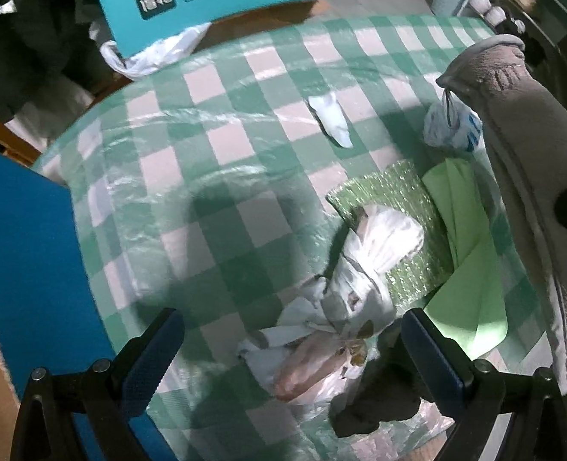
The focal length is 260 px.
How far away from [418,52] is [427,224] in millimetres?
216

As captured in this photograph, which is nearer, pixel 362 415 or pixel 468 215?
pixel 362 415

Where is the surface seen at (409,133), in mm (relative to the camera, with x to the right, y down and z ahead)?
(120, -93, 218)

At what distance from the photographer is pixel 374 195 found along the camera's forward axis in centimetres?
19.3

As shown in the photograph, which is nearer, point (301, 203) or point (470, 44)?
point (301, 203)

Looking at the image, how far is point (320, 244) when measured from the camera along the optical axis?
0.194 m

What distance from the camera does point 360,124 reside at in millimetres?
216

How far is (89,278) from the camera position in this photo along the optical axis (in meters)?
0.176

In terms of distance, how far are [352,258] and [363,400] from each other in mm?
99

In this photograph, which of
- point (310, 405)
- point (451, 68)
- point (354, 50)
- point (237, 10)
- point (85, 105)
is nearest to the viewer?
point (451, 68)

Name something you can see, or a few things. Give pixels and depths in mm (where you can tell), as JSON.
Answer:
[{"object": "sparkly green cloth", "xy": [421, 217]}, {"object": "plain light-green cloth", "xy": [469, 244], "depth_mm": 168}, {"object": "worktop", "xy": [225, 167], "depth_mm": 198}, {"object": "small white sock", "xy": [332, 120], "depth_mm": 201}, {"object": "pale patterned garment", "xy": [349, 300], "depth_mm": 146}, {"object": "dark sock", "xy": [375, 403], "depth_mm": 138}]

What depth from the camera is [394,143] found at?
21.6 centimetres

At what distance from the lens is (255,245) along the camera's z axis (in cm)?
18.9

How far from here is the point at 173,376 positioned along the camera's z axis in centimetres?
15.7

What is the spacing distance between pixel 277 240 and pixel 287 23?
44.4cm

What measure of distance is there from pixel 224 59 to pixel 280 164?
12.3 centimetres

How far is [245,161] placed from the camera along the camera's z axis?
0.201 m

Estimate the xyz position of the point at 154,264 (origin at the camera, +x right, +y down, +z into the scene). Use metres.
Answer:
(-0.093, 0.024, 0.173)
